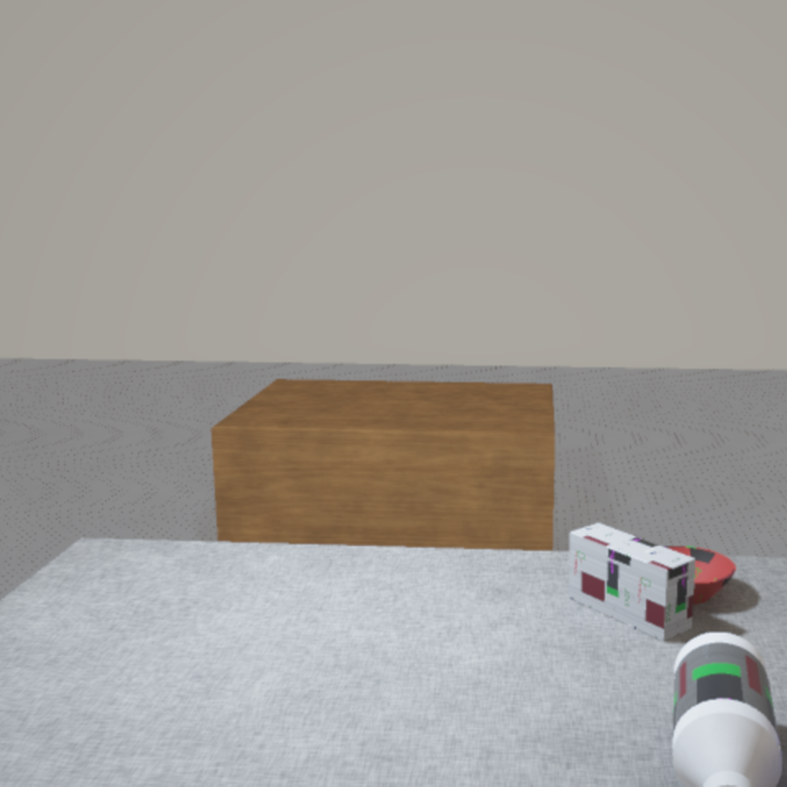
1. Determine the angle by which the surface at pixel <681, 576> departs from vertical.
0°
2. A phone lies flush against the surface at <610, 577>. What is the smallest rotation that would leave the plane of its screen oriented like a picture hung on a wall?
0°
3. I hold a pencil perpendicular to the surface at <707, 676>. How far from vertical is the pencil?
22°
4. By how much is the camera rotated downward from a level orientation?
13°
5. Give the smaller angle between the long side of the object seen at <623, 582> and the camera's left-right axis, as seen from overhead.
55°
